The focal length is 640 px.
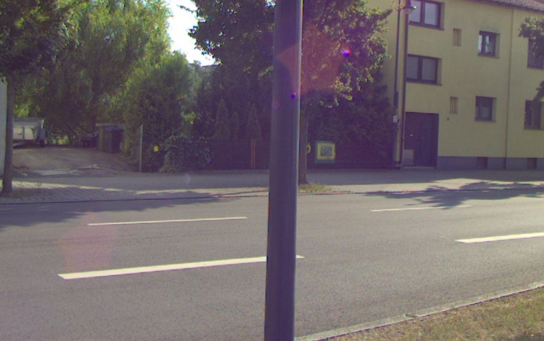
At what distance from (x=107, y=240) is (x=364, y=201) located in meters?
7.25

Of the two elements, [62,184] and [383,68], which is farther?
[383,68]

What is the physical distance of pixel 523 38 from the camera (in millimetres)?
29932

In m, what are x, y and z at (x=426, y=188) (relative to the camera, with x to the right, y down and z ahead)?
(4.26, 0.47, 18.07)

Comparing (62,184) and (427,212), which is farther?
(62,184)

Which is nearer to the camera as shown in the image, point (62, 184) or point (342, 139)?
point (62, 184)

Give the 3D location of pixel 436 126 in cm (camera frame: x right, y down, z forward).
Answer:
(685, -178, 2713)

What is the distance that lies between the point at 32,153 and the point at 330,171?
9.98 m

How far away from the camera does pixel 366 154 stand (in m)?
25.3

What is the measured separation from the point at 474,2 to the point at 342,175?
11772mm

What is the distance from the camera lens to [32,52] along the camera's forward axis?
43.6ft

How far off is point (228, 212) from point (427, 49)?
56.9 feet

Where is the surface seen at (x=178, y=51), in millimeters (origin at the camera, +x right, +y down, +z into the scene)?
(-3839, -4637, 25763)

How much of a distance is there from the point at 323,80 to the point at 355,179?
3.61m

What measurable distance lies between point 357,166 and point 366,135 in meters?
1.62

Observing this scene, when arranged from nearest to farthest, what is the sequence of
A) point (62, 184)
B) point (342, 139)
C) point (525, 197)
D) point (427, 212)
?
point (427, 212)
point (62, 184)
point (525, 197)
point (342, 139)

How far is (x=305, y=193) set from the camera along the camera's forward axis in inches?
628

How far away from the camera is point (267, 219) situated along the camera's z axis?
11.0 metres

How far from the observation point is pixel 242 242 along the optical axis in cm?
861

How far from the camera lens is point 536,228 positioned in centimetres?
1074

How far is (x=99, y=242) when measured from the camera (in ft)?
27.0

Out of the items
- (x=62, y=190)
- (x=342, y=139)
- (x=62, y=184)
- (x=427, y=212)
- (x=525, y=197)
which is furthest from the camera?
(x=342, y=139)

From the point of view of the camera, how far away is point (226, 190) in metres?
15.8
